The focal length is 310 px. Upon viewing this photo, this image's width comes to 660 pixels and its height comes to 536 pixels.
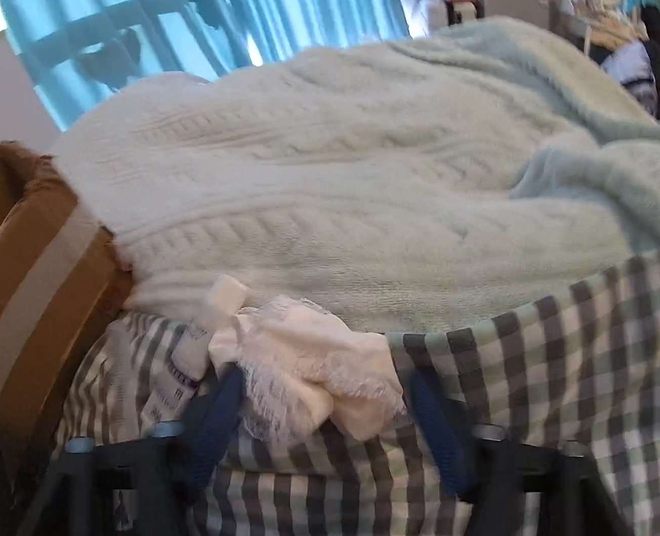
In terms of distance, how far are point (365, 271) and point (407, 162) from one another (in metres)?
0.14

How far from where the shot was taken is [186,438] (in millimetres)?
67

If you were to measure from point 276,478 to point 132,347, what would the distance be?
13.4 cm

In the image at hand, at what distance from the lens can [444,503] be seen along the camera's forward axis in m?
0.12

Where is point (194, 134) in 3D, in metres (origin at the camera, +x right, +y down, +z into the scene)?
(-0.176, -0.178, 0.356)

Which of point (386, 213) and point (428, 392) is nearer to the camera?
point (428, 392)

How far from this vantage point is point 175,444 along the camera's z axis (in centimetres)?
6.5

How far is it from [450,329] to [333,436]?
7.3cm

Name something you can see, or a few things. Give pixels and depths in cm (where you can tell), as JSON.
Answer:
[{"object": "pale knitted blanket", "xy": [379, 176], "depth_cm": 22.3}, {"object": "tube", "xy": [186, 364], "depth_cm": 15.2}, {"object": "white cloth", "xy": [308, 369], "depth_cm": 9.9}, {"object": "checked sheet", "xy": [607, 379]}]

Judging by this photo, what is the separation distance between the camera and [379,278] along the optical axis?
0.453 ft

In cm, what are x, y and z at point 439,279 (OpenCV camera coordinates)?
(4.7, 0.5, 12.9)

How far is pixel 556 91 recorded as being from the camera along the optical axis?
232 mm

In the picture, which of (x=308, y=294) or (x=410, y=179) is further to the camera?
(x=410, y=179)

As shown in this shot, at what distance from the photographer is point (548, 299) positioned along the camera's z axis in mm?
99

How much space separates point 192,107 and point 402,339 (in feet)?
1.44

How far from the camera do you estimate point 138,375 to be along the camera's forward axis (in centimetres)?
16.3

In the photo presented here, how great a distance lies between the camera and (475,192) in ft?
0.68
